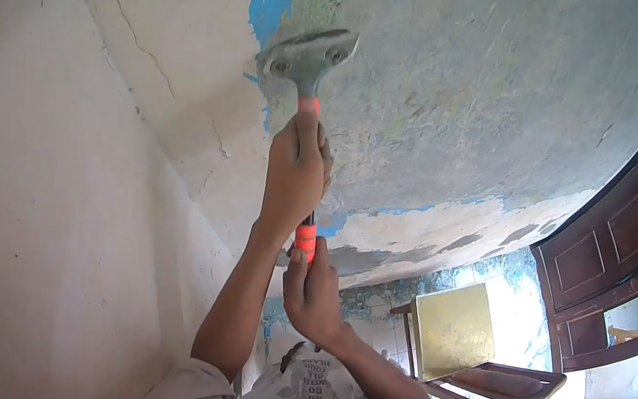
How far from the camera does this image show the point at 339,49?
0.265 m

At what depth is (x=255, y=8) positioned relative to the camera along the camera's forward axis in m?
0.239

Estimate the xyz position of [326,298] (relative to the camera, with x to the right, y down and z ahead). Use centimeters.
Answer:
(1.1, 11.6, 32.8)

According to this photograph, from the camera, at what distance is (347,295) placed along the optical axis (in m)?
1.541

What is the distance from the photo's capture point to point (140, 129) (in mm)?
328

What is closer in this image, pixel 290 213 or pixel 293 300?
pixel 290 213

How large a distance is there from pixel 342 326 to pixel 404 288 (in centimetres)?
136.0

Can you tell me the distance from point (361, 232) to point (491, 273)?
142.2 centimetres

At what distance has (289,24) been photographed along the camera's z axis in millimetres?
262

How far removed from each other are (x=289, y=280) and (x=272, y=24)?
0.284 meters

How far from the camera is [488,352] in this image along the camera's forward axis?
1.043 meters

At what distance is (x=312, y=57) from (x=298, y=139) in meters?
0.087

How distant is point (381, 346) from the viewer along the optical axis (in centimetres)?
141.7

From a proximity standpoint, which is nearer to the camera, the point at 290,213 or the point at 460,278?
the point at 290,213

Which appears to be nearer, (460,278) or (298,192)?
(298,192)

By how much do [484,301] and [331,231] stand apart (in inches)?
37.44

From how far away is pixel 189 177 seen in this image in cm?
48.0

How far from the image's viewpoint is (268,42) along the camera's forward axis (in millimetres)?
279

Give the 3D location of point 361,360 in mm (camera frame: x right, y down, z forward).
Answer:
(62, 211, 341)

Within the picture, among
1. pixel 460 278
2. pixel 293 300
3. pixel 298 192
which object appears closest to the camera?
pixel 298 192

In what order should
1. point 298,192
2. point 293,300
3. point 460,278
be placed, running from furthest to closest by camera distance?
point 460,278 → point 293,300 → point 298,192

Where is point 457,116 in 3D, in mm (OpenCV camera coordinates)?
(231, -130, 426)

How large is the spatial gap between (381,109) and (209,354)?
1.353 feet
